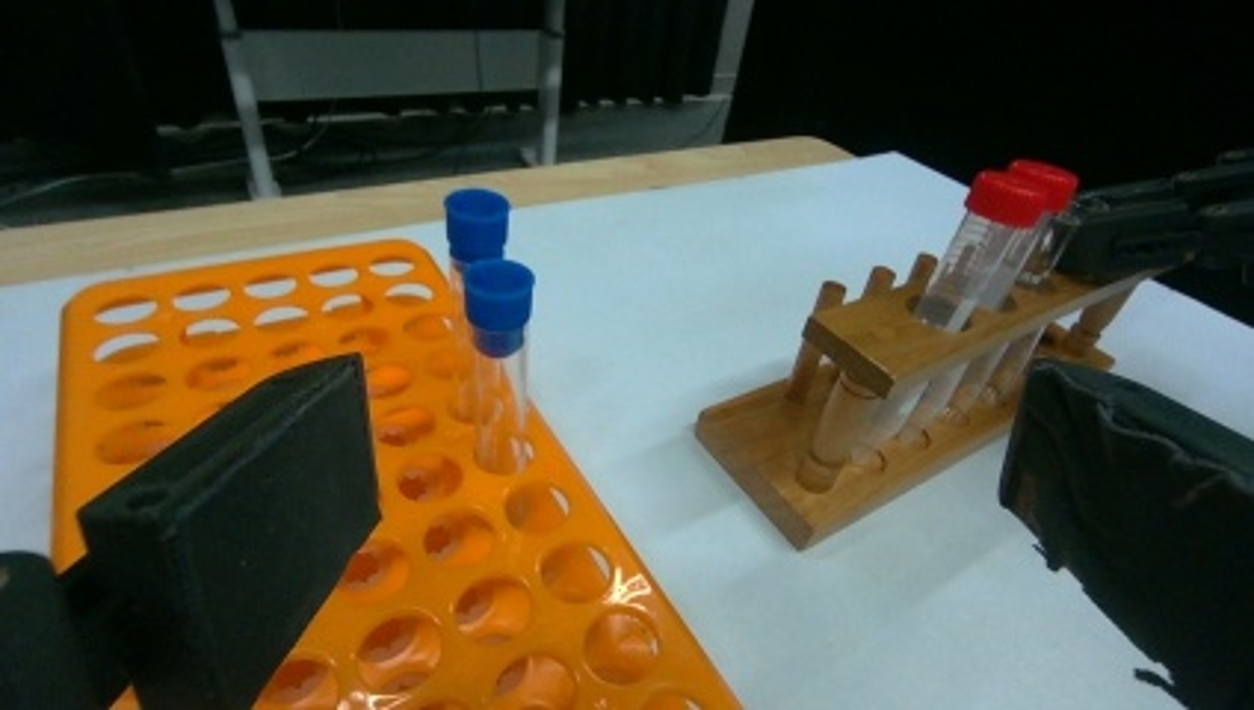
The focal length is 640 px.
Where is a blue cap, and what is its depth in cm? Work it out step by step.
Pixel: (477, 208)
Edges: (446, 227), (508, 220)
Apparent span = sqrt((508 - 446)^2 + (227 - 220)^2) = 62 px
Physical span: about 1.6 cm
Distance = focal length * physical span / apparent span = 640 * 1.6 / 62 = 16.5 cm
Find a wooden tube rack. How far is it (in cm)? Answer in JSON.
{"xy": [873, 353], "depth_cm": 19.3}
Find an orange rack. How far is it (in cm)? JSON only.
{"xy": [498, 607], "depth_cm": 16.0}
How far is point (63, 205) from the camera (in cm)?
145.1
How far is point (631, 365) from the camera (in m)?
0.308
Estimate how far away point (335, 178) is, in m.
1.702
